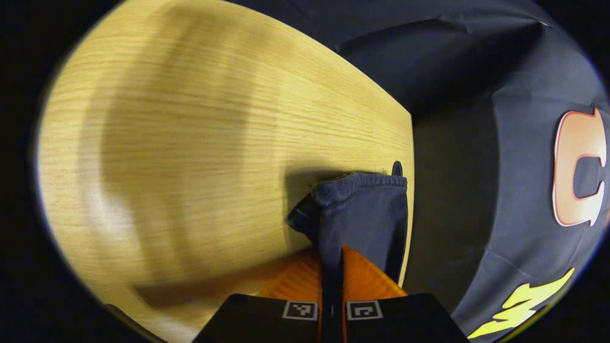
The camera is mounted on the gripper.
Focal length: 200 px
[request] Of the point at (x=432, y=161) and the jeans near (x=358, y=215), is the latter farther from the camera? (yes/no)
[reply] no
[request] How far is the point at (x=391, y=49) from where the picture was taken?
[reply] 0.330 m
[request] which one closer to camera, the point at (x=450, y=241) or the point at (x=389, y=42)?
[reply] the point at (x=450, y=241)
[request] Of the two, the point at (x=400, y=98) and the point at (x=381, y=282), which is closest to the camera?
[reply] the point at (x=381, y=282)
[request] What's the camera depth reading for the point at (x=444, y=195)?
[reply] 0.291 m
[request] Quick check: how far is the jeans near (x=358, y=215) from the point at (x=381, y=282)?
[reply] 0.083 m
